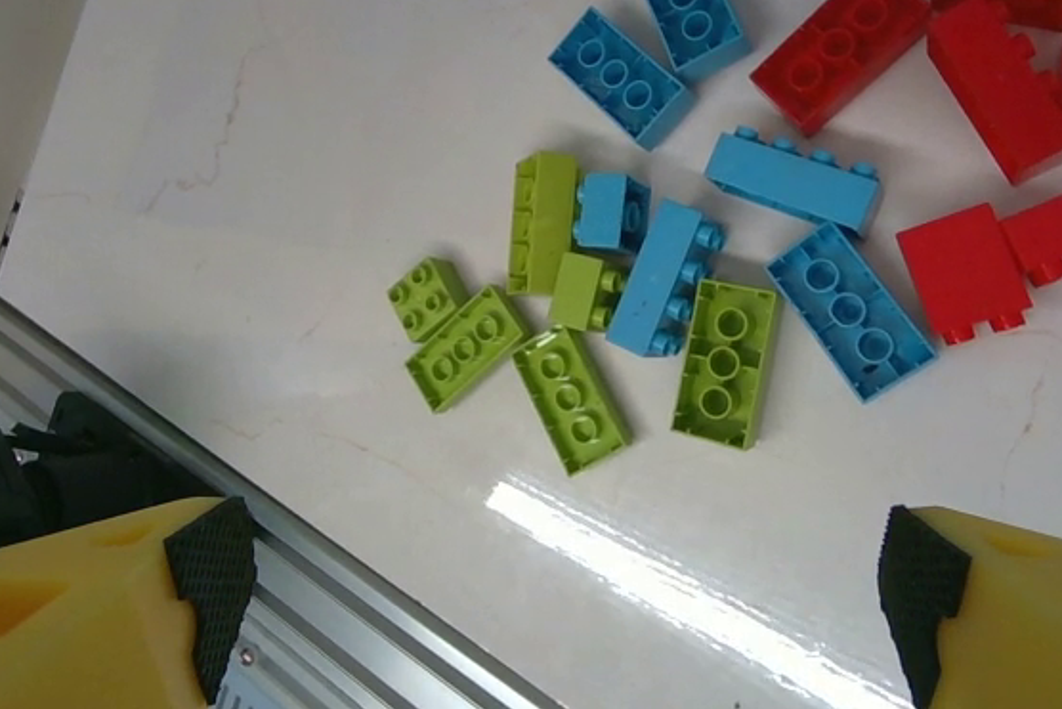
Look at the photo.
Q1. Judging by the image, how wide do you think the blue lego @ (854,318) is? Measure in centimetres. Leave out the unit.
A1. 3.1

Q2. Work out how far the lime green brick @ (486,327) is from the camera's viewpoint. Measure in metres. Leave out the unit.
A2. 0.368

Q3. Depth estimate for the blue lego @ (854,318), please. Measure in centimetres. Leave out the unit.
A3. 28.6

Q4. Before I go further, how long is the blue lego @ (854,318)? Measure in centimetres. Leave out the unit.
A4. 6.3

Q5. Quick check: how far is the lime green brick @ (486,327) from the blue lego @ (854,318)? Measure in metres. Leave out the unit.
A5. 0.170

